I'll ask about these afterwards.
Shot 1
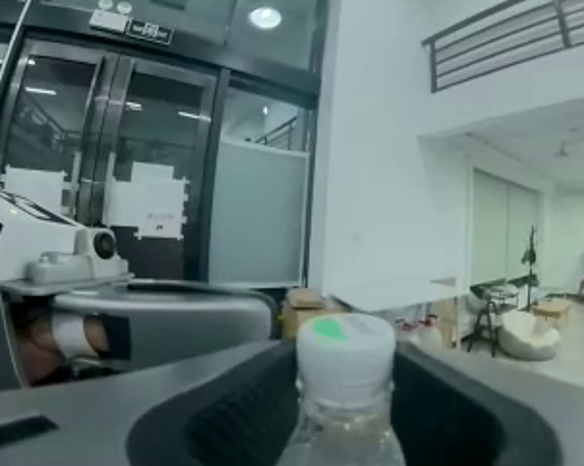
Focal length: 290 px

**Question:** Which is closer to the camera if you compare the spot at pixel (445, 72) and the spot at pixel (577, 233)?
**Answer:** spot at pixel (445, 72)

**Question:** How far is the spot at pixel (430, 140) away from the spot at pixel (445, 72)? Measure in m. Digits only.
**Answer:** 0.84

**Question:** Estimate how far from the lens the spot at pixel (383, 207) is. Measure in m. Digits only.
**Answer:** 2.86

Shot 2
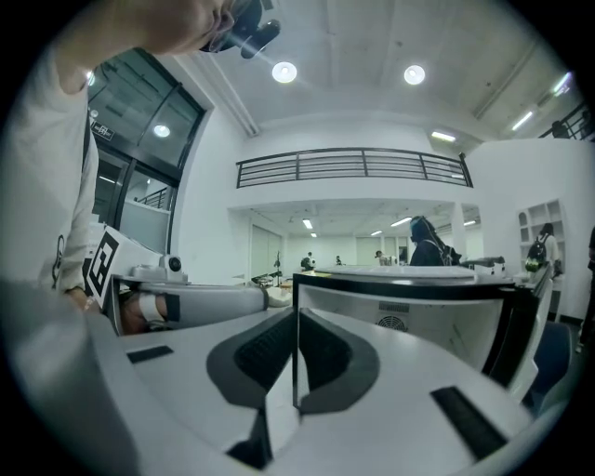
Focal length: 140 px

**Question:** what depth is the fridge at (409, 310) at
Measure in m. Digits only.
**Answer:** 0.32

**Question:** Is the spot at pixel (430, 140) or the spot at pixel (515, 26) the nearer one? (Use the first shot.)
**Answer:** spot at pixel (515, 26)

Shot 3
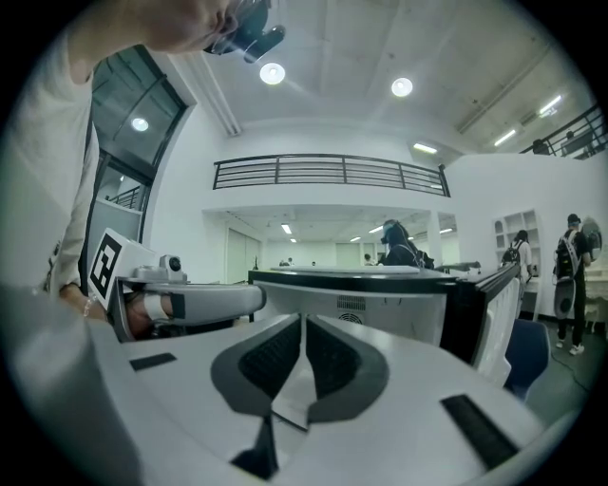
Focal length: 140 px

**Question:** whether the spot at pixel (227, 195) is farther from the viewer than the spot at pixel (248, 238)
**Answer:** nope

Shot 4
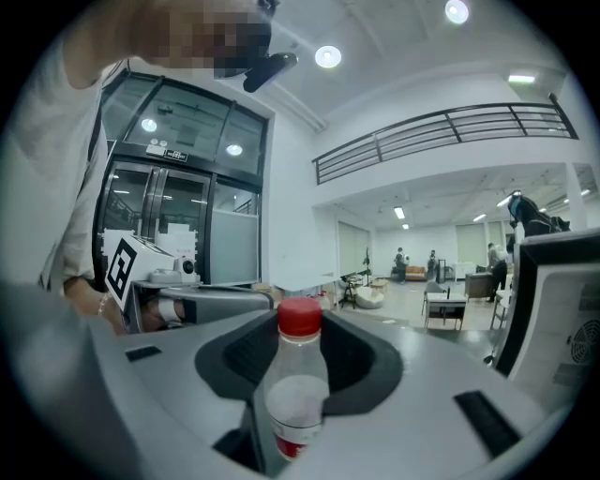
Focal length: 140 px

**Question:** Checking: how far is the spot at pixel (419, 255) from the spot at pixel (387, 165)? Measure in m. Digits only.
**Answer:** 5.61

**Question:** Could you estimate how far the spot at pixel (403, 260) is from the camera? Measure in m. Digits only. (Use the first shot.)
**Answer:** 3.03

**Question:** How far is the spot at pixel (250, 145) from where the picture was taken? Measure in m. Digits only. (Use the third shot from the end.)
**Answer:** 3.56

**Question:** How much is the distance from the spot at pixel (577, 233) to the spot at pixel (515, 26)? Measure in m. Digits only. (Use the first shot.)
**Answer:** 5.43

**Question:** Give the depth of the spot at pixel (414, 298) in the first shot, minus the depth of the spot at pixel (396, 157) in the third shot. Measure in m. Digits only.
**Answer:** -1.07

